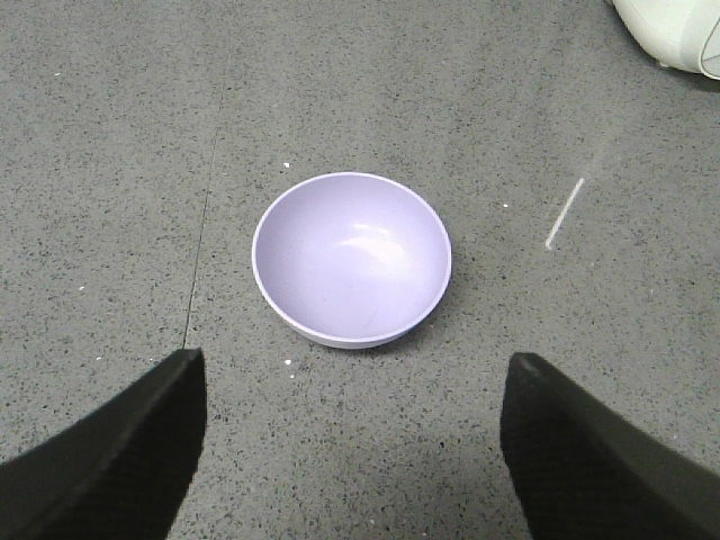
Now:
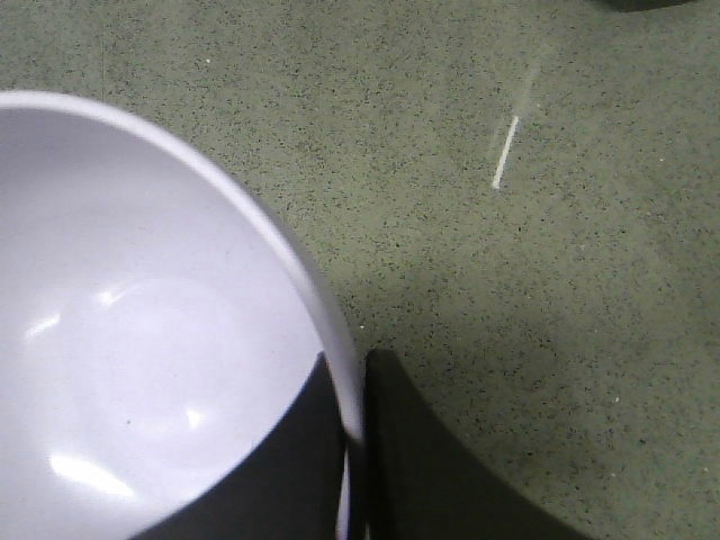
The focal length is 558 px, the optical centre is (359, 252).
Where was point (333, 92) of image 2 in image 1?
[428, 118]
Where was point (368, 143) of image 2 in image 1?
[456, 166]
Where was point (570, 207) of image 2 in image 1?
[642, 253]
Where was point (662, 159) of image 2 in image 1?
out of view
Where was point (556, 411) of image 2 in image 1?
hidden
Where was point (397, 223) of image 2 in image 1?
[476, 239]
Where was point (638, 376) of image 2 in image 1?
[696, 417]
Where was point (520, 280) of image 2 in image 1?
[588, 310]
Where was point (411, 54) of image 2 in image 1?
[503, 97]
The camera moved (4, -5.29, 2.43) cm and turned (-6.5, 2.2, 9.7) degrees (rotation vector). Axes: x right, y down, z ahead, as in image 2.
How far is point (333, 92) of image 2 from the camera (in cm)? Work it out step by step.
Same point in image 1: (428, 118)
Lens distortion: small
Corrected for the turn = (428, 118) rotated by (6.5, -2.2, -9.7) degrees = (379, 41)
Disparity in y = 41 - 92 = -51 px
Pixels from centre = 41 - 252 = -211 px
Depth = (focal length * move down - pixels from centre * move ahead) / disparity = (558 * (-5.29) - (-211) * 2.43) / (-51) = (-2951.82 - (-512.73)) / (-51) = -2439.09 / (-51) = 47.8 cm
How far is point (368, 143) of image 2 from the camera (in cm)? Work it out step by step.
Same point in image 1: (456, 166)
Lens distortion: small
Corrected for the turn = (456, 166) rotated by (6.5, -2.2, -9.7) degrees = (415, 87)
Disparity in y = 87 - 143 = -56 px
Pixels from centre = 87 - 252 = -165 px
Depth = (focal length * move down - pixels from centre * move ahead) / disparity = (558 * (-5.29) - (-165) * 2.43) / (-56) = (-2951.82 - (-400.95)) / (-56) = -2550.87 / (-56) = 45.6 cm
